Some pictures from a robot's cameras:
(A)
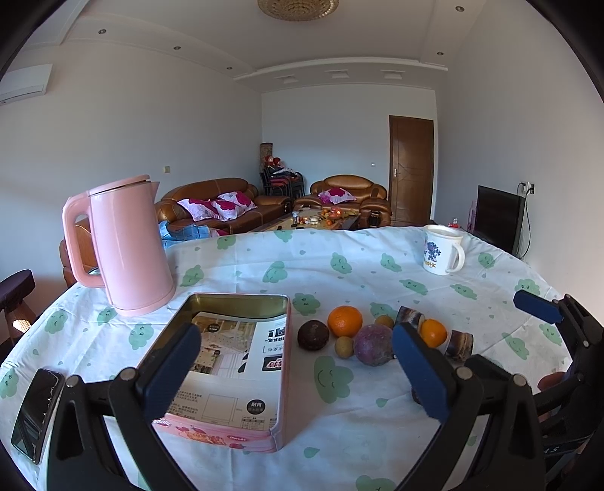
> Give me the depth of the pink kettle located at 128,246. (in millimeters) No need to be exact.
approx. 300 mm
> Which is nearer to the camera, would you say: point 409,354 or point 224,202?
point 409,354
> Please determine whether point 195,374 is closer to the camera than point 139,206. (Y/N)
Y
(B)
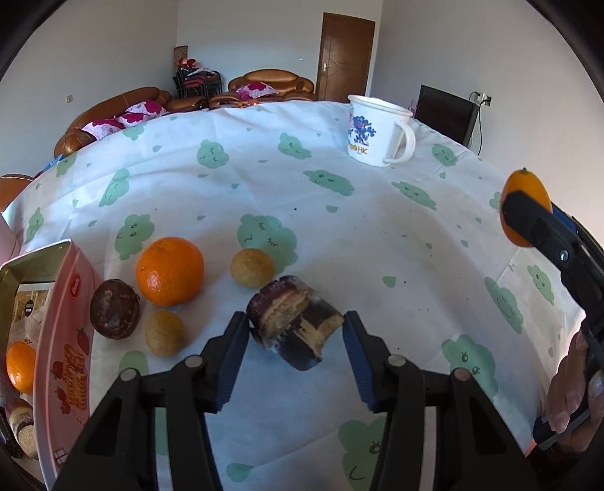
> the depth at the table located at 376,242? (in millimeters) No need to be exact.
approx. 190 mm
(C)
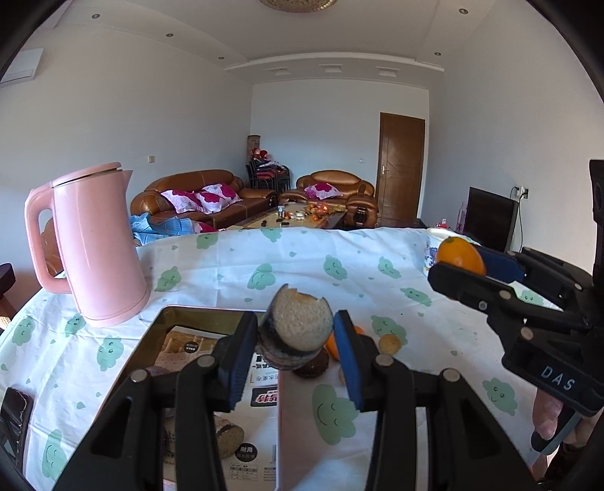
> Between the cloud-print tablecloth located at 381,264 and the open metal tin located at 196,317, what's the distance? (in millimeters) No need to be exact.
approx. 379 mm
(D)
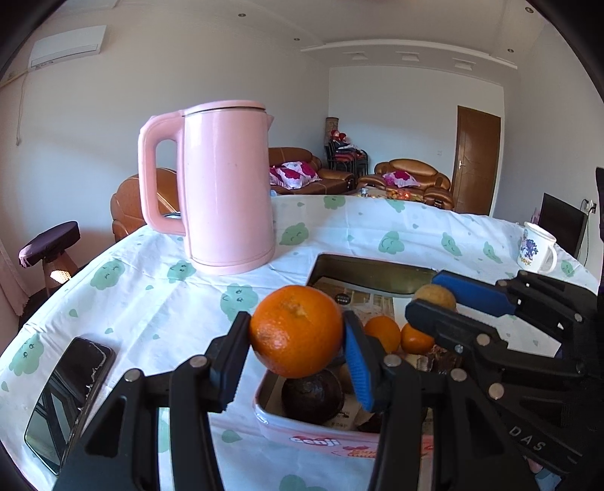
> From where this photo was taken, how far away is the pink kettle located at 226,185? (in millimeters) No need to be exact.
approx. 266 mm
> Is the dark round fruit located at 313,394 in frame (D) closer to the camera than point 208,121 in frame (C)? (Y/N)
Y
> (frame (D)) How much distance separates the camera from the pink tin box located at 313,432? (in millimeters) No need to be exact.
approx. 94 mm
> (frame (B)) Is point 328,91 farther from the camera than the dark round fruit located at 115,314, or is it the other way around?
point 328,91
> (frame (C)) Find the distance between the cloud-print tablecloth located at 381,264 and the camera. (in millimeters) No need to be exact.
approx. 473 mm
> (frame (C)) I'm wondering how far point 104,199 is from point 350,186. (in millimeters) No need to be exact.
approx. 3786 mm
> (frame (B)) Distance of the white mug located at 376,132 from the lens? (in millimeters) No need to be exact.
approx. 268 mm
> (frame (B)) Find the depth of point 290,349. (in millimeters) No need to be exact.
approx. 100 mm
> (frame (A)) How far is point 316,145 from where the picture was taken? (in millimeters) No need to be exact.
approx. 4099 mm
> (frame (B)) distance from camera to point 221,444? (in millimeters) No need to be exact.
approx. 83 mm
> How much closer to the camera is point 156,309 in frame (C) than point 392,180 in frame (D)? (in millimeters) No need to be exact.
2822 mm
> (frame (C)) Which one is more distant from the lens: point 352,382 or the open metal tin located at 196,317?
the open metal tin located at 196,317
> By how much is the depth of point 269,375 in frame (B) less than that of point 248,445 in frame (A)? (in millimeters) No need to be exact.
26 mm
